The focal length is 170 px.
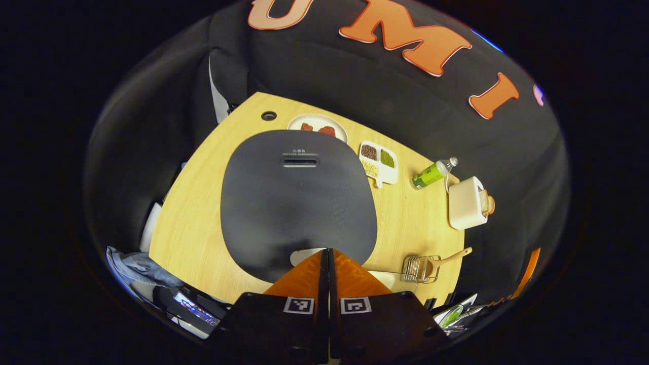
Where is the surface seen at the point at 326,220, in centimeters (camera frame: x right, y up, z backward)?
(0.1, -5.4, -20.9)

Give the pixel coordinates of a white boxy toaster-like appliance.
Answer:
(467, 203)

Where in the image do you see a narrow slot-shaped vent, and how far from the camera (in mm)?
(299, 161), 230 mm

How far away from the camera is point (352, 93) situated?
1.624 feet

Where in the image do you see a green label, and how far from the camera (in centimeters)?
(433, 173), 45.8 centimeters

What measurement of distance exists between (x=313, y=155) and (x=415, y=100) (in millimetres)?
470

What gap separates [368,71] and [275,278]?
611 millimetres

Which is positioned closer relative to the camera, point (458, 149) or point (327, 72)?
point (327, 72)

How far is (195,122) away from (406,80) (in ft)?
3.583

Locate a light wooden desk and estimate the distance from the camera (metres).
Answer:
(192, 228), 0.292 metres

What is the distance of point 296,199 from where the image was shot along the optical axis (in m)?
0.212

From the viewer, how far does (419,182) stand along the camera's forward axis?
520 mm

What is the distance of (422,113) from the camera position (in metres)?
0.464

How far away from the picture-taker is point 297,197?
0.699ft

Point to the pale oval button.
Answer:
(304, 256)

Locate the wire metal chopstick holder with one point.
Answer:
(421, 268)

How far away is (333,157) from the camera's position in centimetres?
24.8

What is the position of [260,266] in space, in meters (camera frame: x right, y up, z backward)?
(-0.079, -0.113, -0.162)

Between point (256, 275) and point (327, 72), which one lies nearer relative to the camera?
point (256, 275)

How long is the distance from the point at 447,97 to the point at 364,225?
55.2cm

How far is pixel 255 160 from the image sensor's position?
214 mm

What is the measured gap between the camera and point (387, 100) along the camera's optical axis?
1.545 ft
